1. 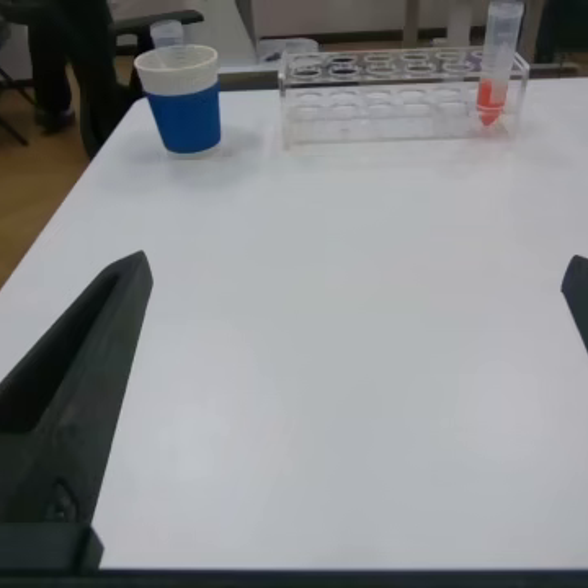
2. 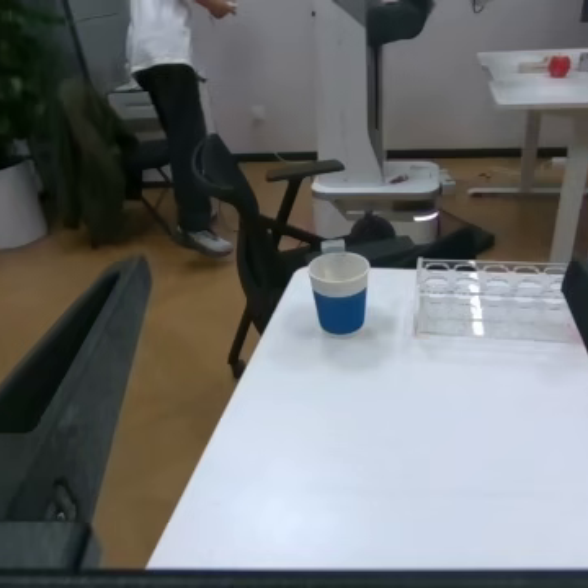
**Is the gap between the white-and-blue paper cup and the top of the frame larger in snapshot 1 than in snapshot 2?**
no

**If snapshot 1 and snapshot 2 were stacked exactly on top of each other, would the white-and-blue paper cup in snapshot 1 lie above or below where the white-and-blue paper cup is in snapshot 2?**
above

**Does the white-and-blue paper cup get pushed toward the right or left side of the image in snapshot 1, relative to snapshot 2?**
left

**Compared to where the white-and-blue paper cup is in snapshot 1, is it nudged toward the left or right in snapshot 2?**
right

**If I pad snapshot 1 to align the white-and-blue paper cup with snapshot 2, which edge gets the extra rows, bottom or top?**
top

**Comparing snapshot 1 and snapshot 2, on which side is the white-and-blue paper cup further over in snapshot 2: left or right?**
right

